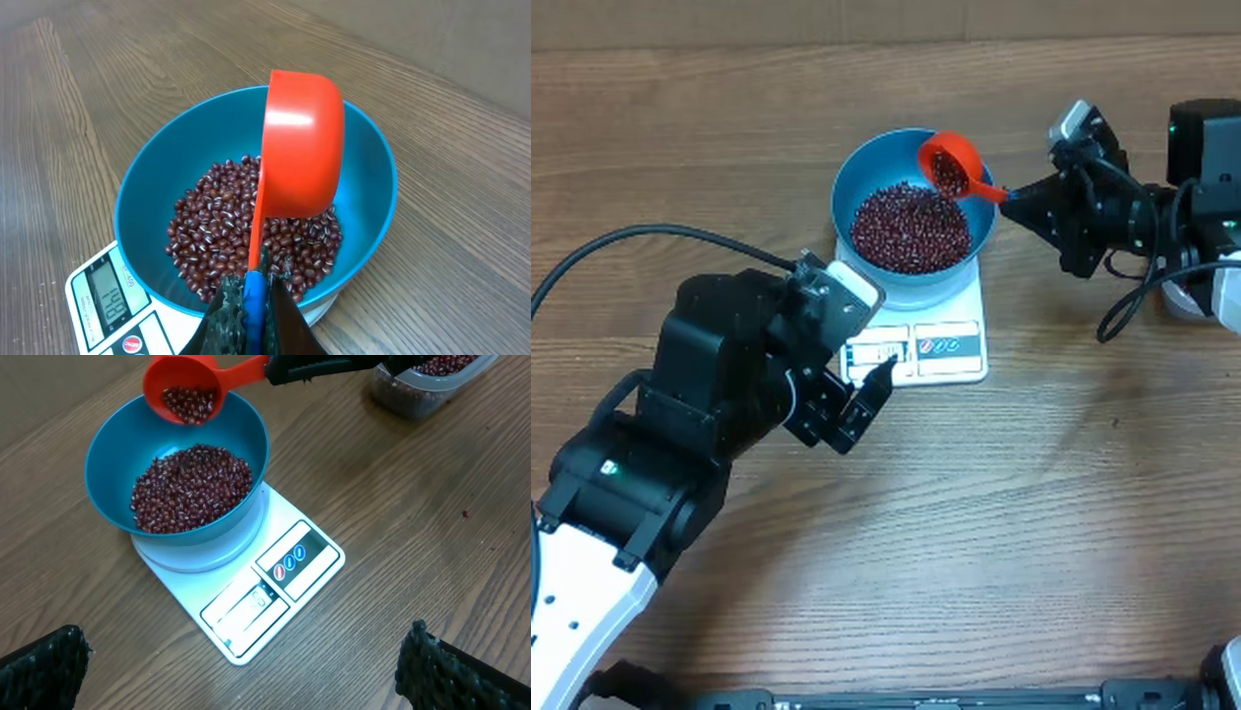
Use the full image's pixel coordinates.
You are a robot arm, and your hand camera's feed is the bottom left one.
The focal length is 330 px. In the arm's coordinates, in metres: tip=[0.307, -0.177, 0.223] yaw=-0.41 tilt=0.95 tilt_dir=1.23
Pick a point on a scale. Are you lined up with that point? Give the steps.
Scale: pixel (271, 593)
Going straight down, the gripper lands at: (270, 684)
Offset right in the image: about 0.004 m
Offset up in the image: about 0.079 m
Image right, in the arm's axes = (cos(yaw), sin(yaw)) = (cos(-0.41), sin(-0.41)) = (0.917, -0.399)
Image up, in the arm's axes = (-sin(yaw), cos(yaw)) = (0.399, 0.917)
Move = offset right * image right + offset up * image up = 0.004 * (0.917, -0.399) + 0.079 * (0.399, 0.917) = (0.035, 0.071) m
Target = tip + move = (0.307, -0.177) + (0.035, 0.071) = (0.342, -0.106) m
Length of the move = sqrt(0.035^2 + 0.071^2) = 0.079 m
Lined up (within 0.02 m)? 0.079 >= 0.02, so no
